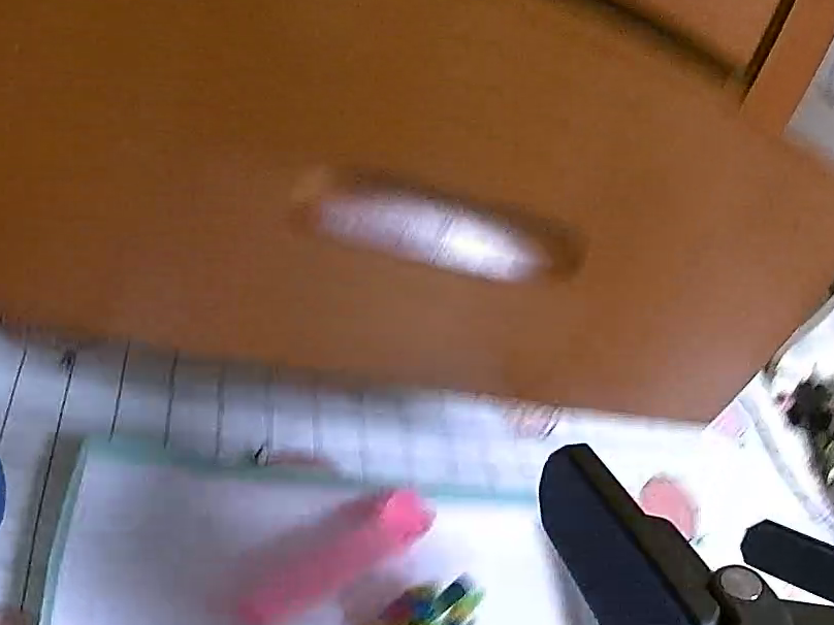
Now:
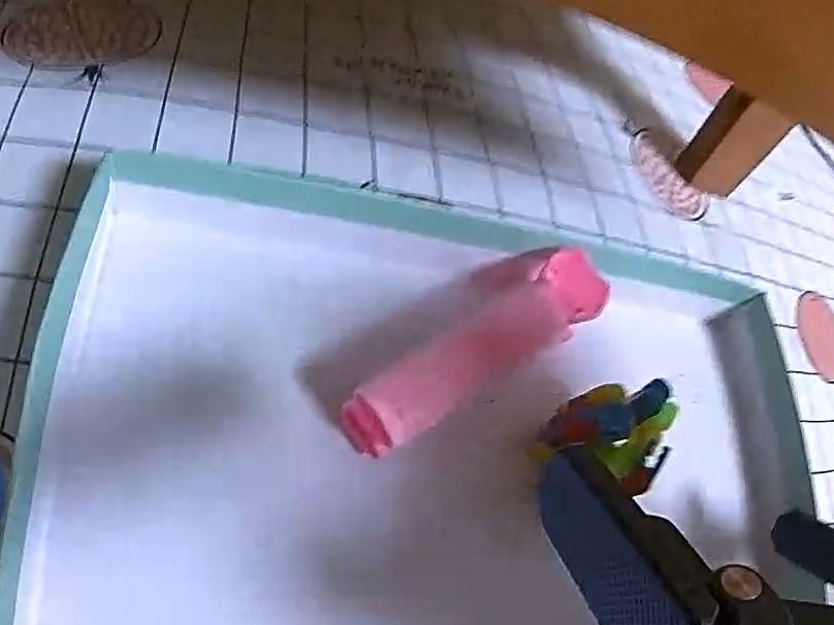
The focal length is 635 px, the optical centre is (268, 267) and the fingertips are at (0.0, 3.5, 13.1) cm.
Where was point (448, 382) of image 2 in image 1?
[307, 587]
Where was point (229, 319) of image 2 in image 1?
[167, 542]
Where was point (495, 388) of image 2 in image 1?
[351, 587]
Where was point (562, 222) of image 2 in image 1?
[414, 462]
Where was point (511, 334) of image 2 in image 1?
[353, 554]
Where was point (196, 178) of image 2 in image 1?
[144, 454]
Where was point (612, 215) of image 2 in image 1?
[460, 448]
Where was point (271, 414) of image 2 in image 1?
[196, 607]
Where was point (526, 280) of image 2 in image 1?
[370, 514]
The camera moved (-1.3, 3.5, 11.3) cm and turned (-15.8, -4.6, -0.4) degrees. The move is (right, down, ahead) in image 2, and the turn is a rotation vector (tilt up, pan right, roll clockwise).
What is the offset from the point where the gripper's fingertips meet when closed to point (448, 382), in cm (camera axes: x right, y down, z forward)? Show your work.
Match in image 1: (307, 587)
Lens distortion: significant, but it mostly cancels in the depth
With the camera's turn undone = (307, 587) rotated by (15.8, 4.6, 0.4) degrees = (351, 392)
Disparity in x = 351 - 448 = -97 px
Pixels from centre = 351 - 268 = 83 px
Depth = (focal length × move right - pixels from centre × move ahead) / disparity = (635 × (-1.3) - 83 × 11.3) / (-97) = (-825.5 - 937.9) / (-97) = -1763.4 / (-97) = 18.2 cm
Right of the camera ≈ 5.3 cm
Down from the camera ≈ 3.4 cm
Offset = (right, down, depth) - fingertips = (5.3, 3.4, 18.2) - (0.0, 3.5, 13.1) = (5.3, -0.1, 5.1) cm
Would closing now pinch that exact spot? no
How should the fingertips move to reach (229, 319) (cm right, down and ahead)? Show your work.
Match in image 1: (167, 542)
Lens distortion: too large to triangulate
Estimated depth ≈ 20.2 cm
Right of the camera = (x - centre x) × depth / focal length = (229 - 268) × 20.2 / 635 = -1.2 cm
Down from the camera = (y - centre y) × depth / focal length = (319 - 267) × 20.2 / 635 = 1.7 cm
Offset = (right, down, depth) - fingertips = (-1.2, 1.7, 20.2) - (0.0, 3.5, 13.1) = (-1.2, -1.8, 7.1) cm
Would closing now pinch that exact spot? no
